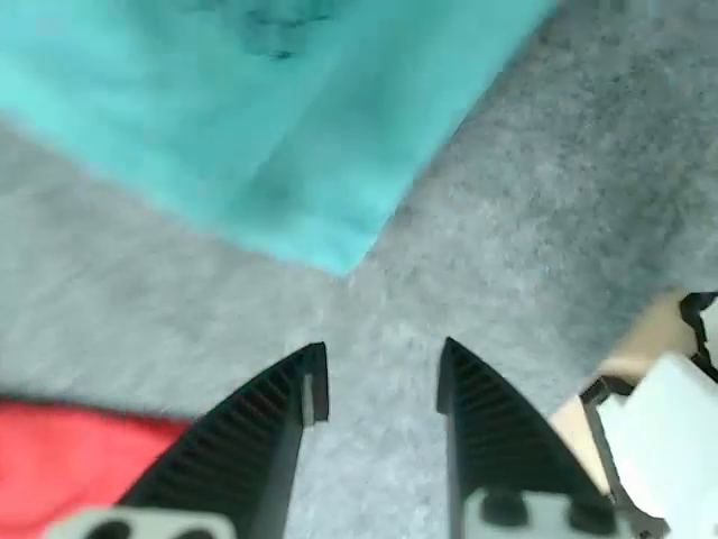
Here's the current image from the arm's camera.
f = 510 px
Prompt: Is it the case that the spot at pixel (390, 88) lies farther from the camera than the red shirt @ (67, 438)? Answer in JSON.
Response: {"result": false}

